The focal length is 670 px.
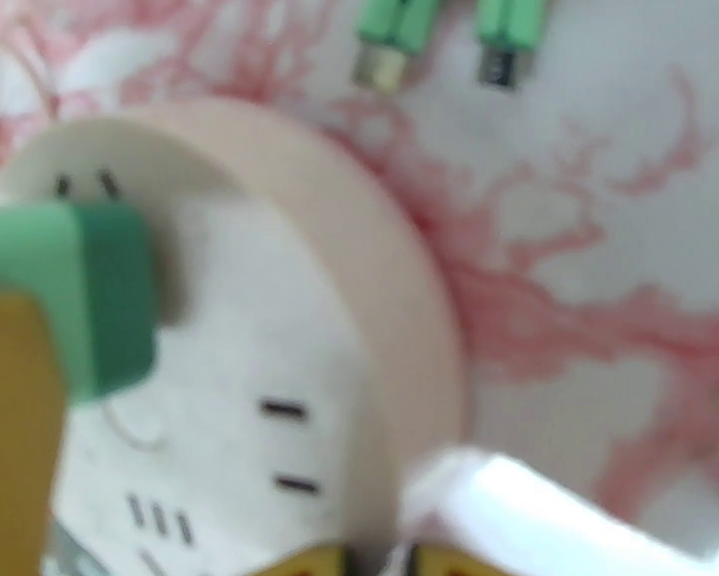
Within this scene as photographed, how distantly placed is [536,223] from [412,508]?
1.78 inches

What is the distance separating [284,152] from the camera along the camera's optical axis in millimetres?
92

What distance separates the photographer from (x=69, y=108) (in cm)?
15.5

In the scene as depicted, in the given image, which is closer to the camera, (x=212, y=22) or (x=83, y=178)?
(x=83, y=178)

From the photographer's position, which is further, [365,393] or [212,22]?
[212,22]

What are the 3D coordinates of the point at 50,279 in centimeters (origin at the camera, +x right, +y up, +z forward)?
(-3.6, 0.1, 7.1)

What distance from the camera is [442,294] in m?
0.10

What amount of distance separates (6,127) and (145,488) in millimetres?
126

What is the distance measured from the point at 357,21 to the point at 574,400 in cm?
7.1

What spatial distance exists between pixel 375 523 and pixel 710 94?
0.246ft

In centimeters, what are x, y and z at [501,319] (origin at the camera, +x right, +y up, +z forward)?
(2.2, -0.5, 10.3)

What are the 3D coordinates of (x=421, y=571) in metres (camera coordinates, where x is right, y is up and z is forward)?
(0.008, -0.036, 0.079)

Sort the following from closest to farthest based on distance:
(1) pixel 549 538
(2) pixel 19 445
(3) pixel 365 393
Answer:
(2) pixel 19 445
(3) pixel 365 393
(1) pixel 549 538

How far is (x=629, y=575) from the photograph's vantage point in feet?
0.33

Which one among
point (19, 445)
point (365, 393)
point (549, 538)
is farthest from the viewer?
point (549, 538)

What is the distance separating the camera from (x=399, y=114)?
0.10 meters

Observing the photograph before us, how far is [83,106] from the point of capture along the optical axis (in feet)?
0.50

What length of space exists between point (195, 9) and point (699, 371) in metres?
0.11

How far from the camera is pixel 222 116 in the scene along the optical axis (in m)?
0.10

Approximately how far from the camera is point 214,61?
0.405 feet

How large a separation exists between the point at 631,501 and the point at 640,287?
0.118 ft

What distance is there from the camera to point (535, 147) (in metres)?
0.09
